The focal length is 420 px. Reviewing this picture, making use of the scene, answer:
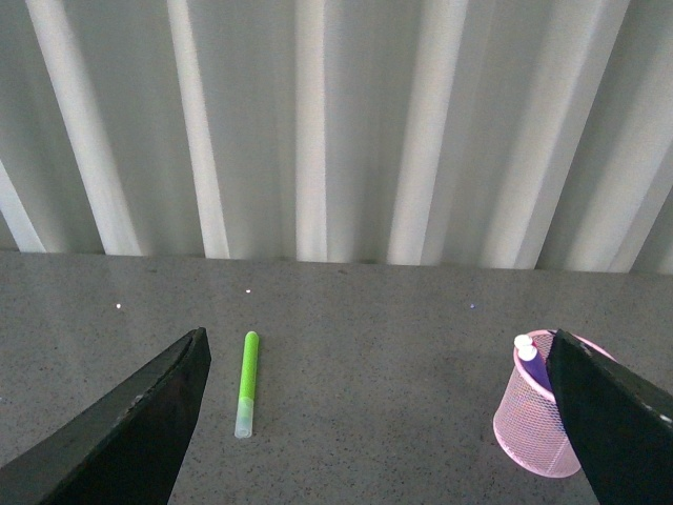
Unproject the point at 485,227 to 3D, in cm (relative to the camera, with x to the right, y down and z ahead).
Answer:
(24.4, -5.1, 68.9)

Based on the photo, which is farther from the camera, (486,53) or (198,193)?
(198,193)

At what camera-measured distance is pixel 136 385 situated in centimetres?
7.6

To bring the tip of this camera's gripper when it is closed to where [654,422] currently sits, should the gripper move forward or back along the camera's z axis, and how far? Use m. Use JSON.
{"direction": "back", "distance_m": 0.032}

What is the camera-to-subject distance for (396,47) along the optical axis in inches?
20.80

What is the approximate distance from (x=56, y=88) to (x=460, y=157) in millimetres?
527

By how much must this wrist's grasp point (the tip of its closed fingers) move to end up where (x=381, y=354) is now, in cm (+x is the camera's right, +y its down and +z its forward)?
(4.3, 9.1, 39.5)

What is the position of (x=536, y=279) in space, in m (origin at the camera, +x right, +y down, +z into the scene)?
(0.314, 0.032, 0.656)

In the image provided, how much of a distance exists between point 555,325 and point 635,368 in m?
0.098

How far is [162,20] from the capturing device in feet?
1.667

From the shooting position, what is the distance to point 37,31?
0.476 m

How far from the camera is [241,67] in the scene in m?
0.533

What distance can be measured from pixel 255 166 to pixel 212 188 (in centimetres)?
7.0

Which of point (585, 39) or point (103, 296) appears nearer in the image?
point (585, 39)

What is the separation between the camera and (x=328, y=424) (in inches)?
16.13

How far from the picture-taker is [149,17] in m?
0.509

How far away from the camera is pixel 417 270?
0.660m

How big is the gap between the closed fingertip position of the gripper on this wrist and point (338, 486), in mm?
309

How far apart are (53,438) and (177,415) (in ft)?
0.075

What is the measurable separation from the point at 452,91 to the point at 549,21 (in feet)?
0.468

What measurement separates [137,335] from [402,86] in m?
0.461

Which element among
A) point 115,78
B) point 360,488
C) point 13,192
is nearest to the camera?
point 360,488

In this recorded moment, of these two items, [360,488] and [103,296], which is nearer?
[360,488]

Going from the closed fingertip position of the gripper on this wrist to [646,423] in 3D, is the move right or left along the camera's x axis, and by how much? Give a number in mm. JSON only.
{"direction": "right", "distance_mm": 44}

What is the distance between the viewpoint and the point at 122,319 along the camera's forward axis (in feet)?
1.737

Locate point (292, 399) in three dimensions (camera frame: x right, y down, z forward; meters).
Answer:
(-0.046, 0.145, 0.433)

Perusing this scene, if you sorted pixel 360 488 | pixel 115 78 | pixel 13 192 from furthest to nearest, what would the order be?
1. pixel 13 192
2. pixel 115 78
3. pixel 360 488
